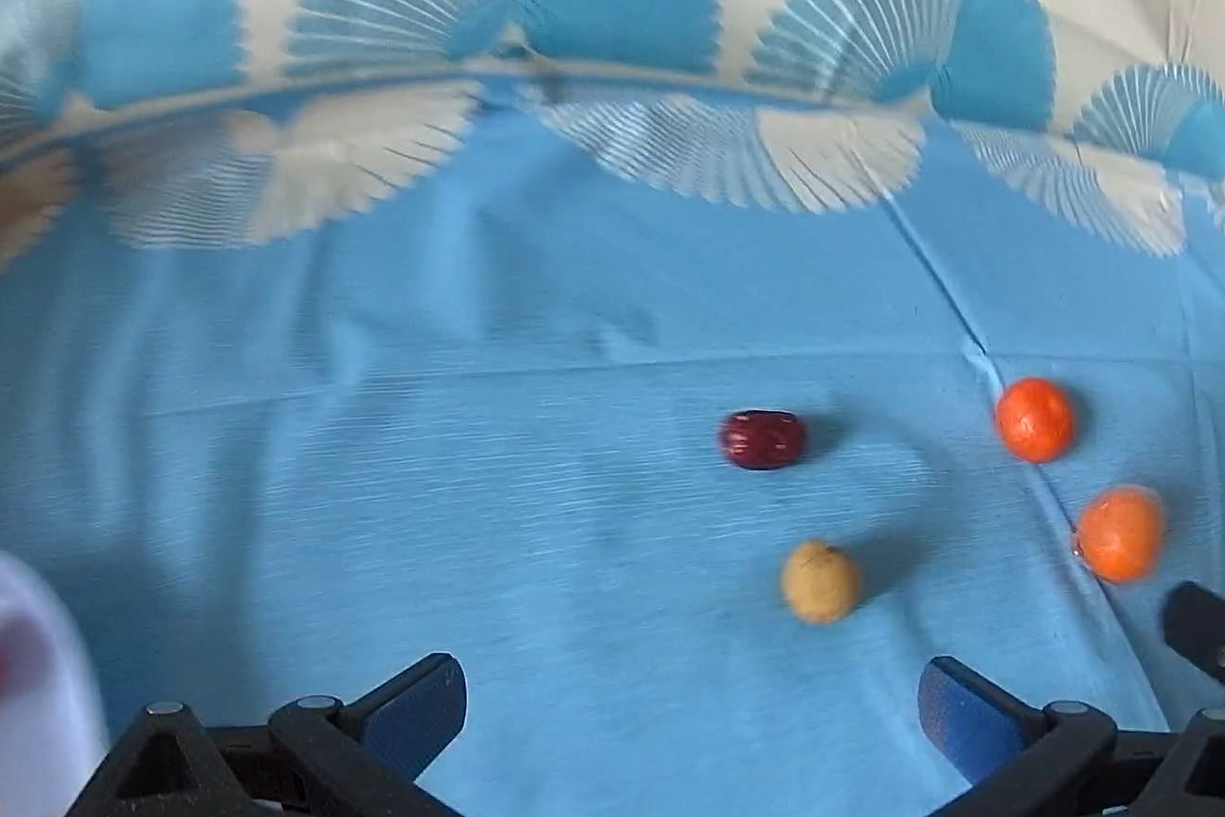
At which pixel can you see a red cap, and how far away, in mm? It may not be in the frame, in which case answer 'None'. None
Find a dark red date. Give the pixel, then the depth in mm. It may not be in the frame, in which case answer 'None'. [760, 438], 247 mm
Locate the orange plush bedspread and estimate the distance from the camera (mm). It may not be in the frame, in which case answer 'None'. None
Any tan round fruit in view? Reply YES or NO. YES
